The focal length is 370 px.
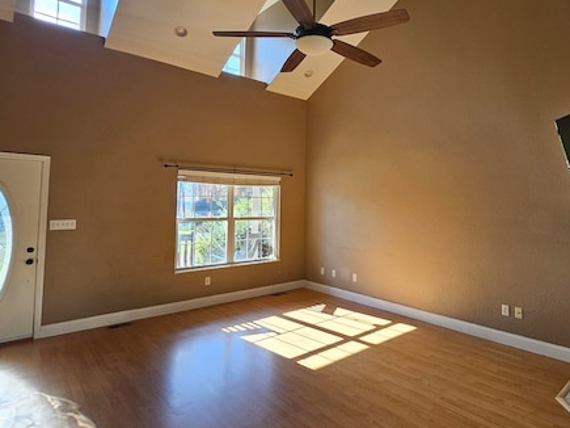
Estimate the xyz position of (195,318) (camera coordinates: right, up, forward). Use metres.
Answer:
(-1.12, -1.35, 5.17)

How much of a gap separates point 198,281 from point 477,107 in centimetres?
445

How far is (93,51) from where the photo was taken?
470 cm

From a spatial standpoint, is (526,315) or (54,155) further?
(54,155)

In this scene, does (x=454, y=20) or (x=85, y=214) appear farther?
(x=85, y=214)

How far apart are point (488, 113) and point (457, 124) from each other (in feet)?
1.27

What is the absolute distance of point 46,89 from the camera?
14.7 ft

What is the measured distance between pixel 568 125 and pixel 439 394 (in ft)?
8.01

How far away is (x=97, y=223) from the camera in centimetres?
486

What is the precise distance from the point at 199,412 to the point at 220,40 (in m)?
4.28

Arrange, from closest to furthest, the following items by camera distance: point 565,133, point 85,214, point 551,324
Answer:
1. point 565,133
2. point 551,324
3. point 85,214

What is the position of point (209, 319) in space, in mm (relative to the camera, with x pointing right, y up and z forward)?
(-937, -1352, 5087)

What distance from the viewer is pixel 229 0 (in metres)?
4.38

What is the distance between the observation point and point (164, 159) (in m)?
5.26

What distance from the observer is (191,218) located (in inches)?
221

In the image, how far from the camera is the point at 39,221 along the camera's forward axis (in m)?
4.55

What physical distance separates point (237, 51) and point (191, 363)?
477 cm

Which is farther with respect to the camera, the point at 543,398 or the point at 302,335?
the point at 302,335

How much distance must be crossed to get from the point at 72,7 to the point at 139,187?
251 centimetres

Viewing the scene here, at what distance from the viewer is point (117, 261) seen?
501 centimetres

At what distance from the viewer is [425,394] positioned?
2.95 metres

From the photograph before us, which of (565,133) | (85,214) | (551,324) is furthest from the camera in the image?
(85,214)

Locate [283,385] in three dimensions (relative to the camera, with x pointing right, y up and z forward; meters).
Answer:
(0.02, -1.44, 3.26)
